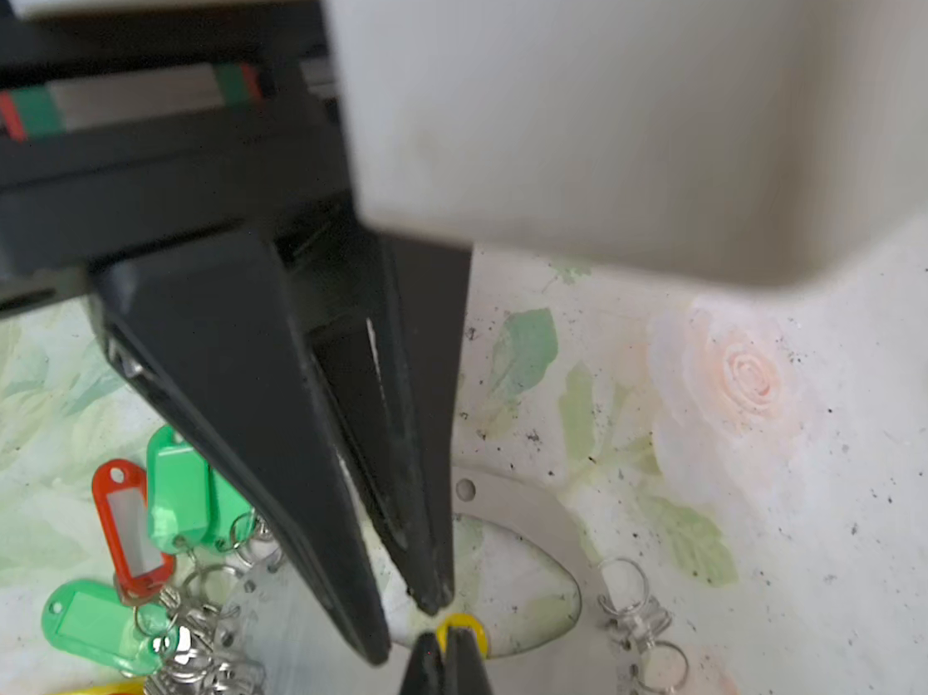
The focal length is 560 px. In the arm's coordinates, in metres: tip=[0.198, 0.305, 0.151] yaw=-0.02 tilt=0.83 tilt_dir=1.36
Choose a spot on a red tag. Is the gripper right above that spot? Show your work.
Red tag: at (145, 568)
Spot straight below the gripper: (362, 600)
Gap right in the image ≈ -0.082 m
Gap up in the image ≈ 0.012 m
Image right, in the arm's axes = (cos(yaw), sin(yaw)) = (cos(-0.02), sin(-0.02)) = (1.000, -0.020)
Image up, in the arm's axes = (-sin(yaw), cos(yaw)) = (0.020, 1.000)
Move = gap right * image right + gap up * image up = -0.082 * (1.000, -0.020) + 0.012 * (0.020, 1.000) = (-0.082, 0.014) m
Goal = tip + move = (0.198, 0.305) + (-0.082, 0.014) = (0.116, 0.319) m
Length of the move = sqrt((-0.082)^2 + 0.014^2) = 0.083 m
Lined up (within 0.02 m)? 0.083 >= 0.02, so no
